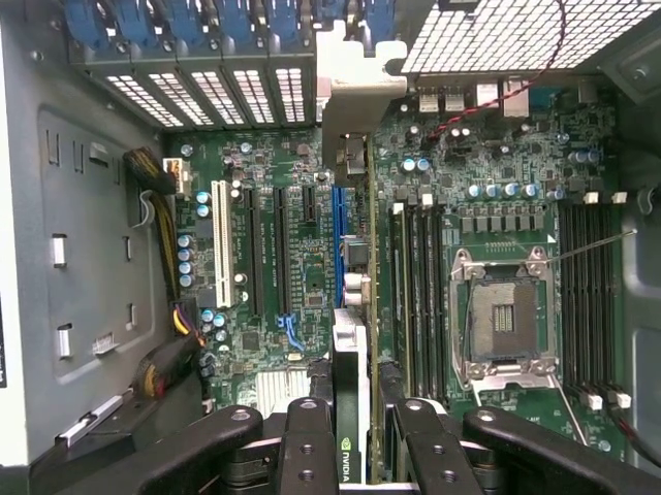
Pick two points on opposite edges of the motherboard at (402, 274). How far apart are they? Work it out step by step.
Physical span ≈ 31.5 cm
Endpoints: (180, 277), (620, 273)
Span in pixels = √((620 − 180)² + (277 − 273)²) = 440 px
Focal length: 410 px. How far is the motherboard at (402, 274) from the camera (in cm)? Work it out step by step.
Distance from the camera = focal length × physical span ÷ span in pixels = 410 × 31.5 ÷ 440 = 29.4 cm
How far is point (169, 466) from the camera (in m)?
0.079
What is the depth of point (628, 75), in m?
0.235
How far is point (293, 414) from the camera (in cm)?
10.4
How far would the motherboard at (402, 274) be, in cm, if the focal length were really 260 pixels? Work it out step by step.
Distance from the camera = focal length × physical span ÷ span in pixels = 260 × 31.5 ÷ 440 = 18.6 cm
